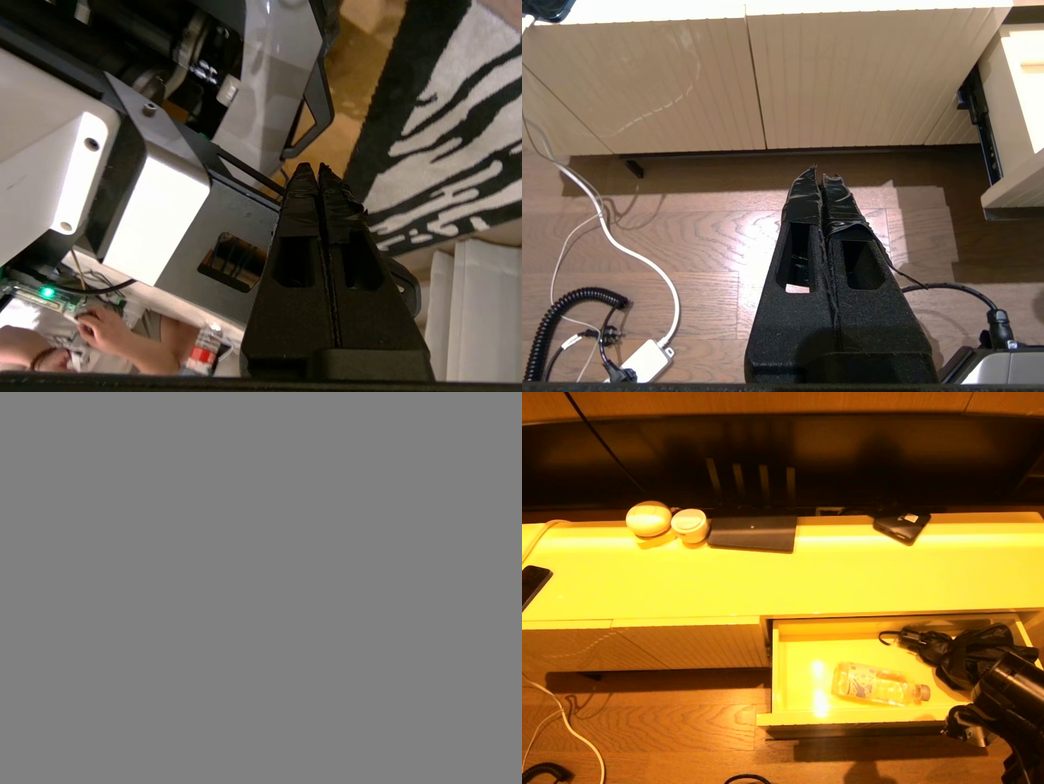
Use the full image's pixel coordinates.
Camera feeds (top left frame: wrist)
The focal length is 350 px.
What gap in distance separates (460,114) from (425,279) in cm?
79.2

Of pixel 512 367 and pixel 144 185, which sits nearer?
pixel 144 185

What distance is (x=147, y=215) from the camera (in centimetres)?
29.0

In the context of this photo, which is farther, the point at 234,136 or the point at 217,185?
the point at 234,136

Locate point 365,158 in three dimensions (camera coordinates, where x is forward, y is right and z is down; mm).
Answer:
(860, 263, -93)

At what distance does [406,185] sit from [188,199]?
0.744 meters

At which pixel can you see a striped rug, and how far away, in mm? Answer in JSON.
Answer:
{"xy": [476, 130], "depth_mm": 665}

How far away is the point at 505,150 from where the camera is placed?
2.218 ft

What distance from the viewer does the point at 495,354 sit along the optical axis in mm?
822

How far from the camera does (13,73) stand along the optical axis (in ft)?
0.795

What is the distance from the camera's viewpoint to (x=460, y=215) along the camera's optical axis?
35.72 inches

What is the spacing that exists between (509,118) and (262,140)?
475 mm

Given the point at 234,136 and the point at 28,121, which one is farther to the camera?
the point at 234,136

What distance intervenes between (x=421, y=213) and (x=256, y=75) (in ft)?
2.414

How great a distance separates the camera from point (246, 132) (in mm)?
502

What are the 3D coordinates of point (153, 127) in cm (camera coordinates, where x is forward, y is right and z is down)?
(27.4, -8.2, -5.3)

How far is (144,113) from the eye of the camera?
279 millimetres

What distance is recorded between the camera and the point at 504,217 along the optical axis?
847mm
